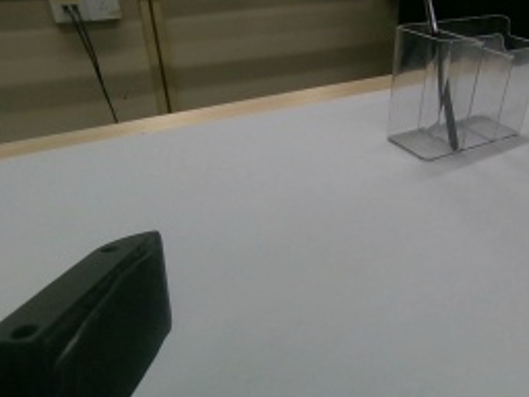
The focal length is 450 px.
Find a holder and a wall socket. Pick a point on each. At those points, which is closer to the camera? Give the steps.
Holder: at (465, 69), depth: about 35.3 cm
Wall socket: at (98, 7), depth: about 123.3 cm
Compare the depths: 35.3 < 123.3
Closer to the camera: holder
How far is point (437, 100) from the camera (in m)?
0.36
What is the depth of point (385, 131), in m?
0.44
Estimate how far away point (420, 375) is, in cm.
20.5
